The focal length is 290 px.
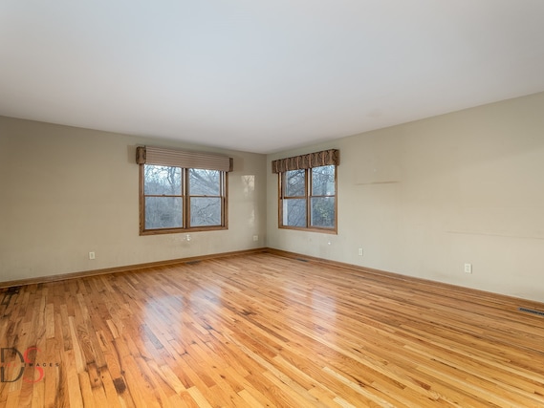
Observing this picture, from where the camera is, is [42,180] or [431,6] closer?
[431,6]

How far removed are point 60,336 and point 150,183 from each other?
11.0 feet

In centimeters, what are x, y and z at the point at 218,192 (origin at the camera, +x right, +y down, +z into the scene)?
(-119, -26, 650)

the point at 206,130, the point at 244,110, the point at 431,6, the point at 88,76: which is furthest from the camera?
the point at 206,130

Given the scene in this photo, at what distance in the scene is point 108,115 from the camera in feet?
13.6

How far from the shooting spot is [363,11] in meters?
1.86

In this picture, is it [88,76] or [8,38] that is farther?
[88,76]

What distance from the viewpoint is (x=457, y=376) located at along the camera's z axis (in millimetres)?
1920

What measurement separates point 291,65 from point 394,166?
8.98 ft

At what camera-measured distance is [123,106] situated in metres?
3.76

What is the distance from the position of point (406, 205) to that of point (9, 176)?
19.4 ft

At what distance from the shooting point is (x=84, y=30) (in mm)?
2107

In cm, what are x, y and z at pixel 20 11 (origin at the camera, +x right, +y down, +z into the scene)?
(-162, -124, 192)

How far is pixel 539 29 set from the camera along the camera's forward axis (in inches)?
79.1

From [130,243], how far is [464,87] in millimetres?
5491

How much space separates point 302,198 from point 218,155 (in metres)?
2.07

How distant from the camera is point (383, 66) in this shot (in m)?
2.59

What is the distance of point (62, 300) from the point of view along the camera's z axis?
3.64m

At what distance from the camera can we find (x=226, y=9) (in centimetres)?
186

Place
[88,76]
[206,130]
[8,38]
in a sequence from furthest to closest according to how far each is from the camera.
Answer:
1. [206,130]
2. [88,76]
3. [8,38]

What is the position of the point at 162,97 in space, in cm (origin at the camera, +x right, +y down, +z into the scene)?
(-129, -125, 345)

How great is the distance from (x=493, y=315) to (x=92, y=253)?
569 cm

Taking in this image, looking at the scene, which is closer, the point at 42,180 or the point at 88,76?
the point at 88,76
